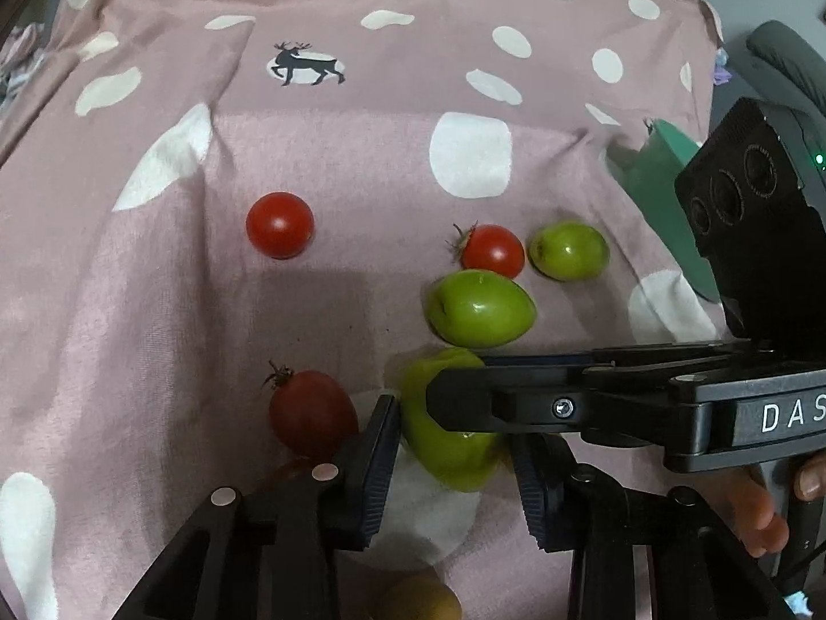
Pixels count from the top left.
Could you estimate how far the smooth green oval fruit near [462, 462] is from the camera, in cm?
Approximately 10.6 cm.
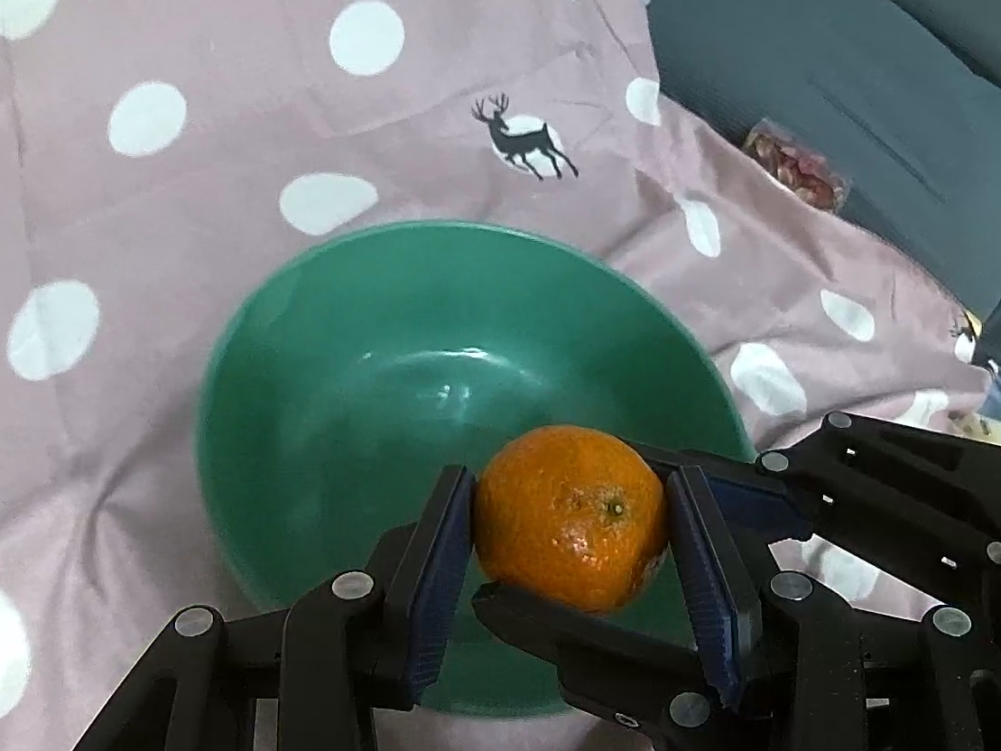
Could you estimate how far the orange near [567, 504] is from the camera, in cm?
Approximately 10.1 cm.
